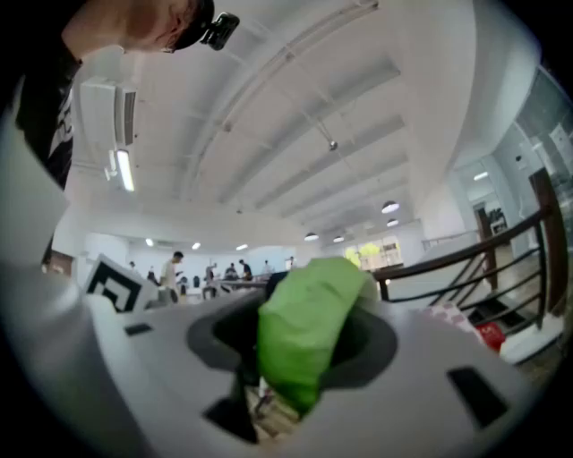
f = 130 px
How much more distant from the viewpoint is the spot at pixel (320, 193) than the spot at pixel (360, 165) in feet?
approx. 4.0 feet
How far back from the lens is the spot at pixel (246, 144) in feet?
approx. 8.1 feet
Need depth of the spot at pixel (186, 154) from the camera. (Unit: feet)
approx. 7.0 feet
Tell me if the spot at pixel (279, 139) is beyond 14 feet from the camera. True or false?
false
